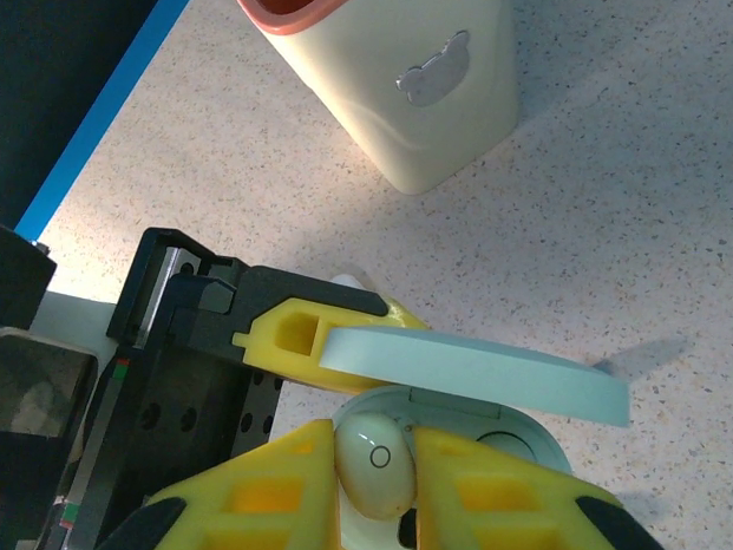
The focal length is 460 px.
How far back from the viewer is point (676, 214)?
309mm

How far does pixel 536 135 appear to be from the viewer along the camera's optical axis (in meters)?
0.358

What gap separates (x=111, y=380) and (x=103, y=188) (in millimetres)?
493

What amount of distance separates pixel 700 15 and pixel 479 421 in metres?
0.390

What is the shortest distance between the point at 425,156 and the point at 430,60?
0.085 meters

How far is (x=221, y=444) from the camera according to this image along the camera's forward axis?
14.6 centimetres

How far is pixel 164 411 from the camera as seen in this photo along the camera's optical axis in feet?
0.394

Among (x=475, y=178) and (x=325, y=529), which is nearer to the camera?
(x=325, y=529)

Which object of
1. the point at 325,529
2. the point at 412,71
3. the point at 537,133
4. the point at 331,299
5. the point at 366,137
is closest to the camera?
the point at 325,529

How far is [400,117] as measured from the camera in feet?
0.922

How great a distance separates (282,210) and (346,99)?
0.191 meters

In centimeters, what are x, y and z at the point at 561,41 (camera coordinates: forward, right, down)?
(37.0, 15.7, -18.9)

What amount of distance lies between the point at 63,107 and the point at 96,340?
59.2 centimetres

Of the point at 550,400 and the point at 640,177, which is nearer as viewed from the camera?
the point at 550,400

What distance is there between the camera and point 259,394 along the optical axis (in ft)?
0.521

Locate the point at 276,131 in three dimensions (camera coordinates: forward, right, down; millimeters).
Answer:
(456, -88, -141)

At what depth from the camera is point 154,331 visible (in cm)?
12.0

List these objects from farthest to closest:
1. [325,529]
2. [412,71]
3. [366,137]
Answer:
[366,137] > [412,71] > [325,529]

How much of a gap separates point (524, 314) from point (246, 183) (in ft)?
0.945

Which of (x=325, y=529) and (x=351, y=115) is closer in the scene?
(x=325, y=529)

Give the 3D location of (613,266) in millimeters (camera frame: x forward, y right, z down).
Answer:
(316, 171, -6)

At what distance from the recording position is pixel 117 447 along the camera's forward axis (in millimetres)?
111

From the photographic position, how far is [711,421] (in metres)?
0.275
